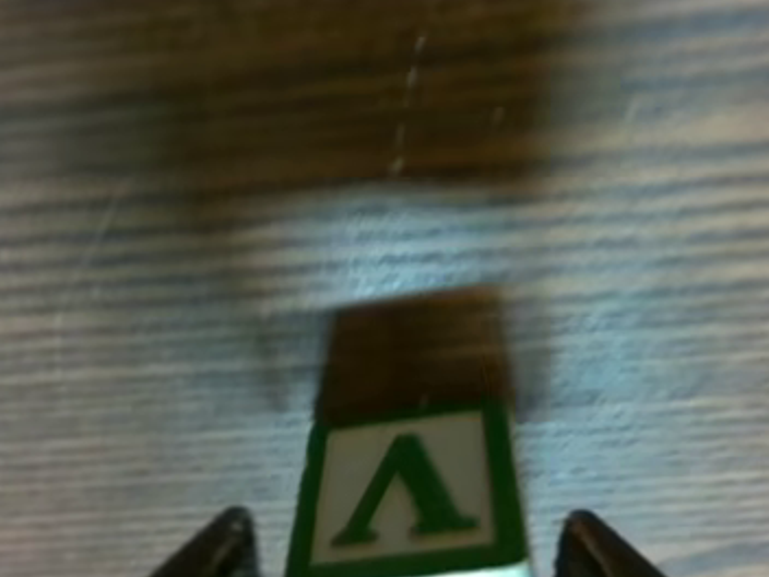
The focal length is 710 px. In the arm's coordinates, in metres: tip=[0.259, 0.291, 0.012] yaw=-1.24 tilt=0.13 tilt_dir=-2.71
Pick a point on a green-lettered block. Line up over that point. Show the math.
Green-lettered block: pixel (411, 534)
Going straight down, the gripper lands at: (402, 547)
Error right in the image ~ 0.002 m
Error up in the image ~ 0.008 m
Image right, in the arm's axes = (cos(yaw), sin(yaw)) = (cos(-1.24), sin(-1.24)) = (0.325, -0.946)
Image up, in the arm's axes = (-sin(yaw), cos(yaw)) = (0.946, 0.325)
Move = error right * image right + error up * image up = 0.002 * (0.325, -0.946) + 0.008 * (0.946, 0.325) = (0.008, 0.001) m
Goal = tip + move = (0.259, 0.291) + (0.008, 0.001) = (0.267, 0.292) m
Length of the move = sqrt(0.008**2 + 0.001**2) = 0.008 m
Lined up already (within 0.02 m)? 0.008 < 0.02, so yes
